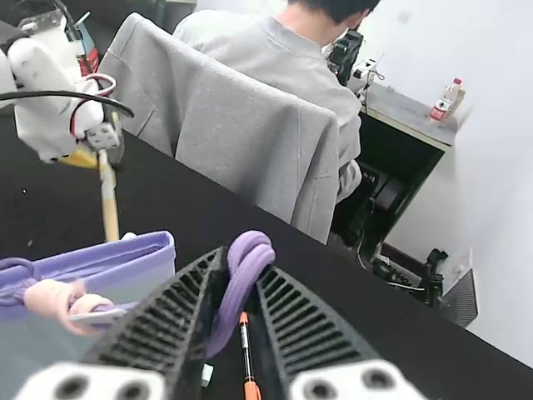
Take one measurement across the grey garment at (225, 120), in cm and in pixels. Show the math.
Actual size ≈ 53.5 cm
Opposite edges: (107, 53), (338, 184)
Apparent size = √((338 - 107)² + (184 - 53)²) = 266 px
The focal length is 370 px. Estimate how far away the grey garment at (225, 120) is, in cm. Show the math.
Depth = focal length · actual size / apparent size = 370 · 53.5 / 266 = 74.4 cm
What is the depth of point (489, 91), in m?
1.752
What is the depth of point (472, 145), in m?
1.780
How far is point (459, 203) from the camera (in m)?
1.868
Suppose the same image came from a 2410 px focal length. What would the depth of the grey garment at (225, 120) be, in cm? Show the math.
Depth = focal length · actual size / apparent size = 2410 · 53.5 / 266 = 484.7 cm
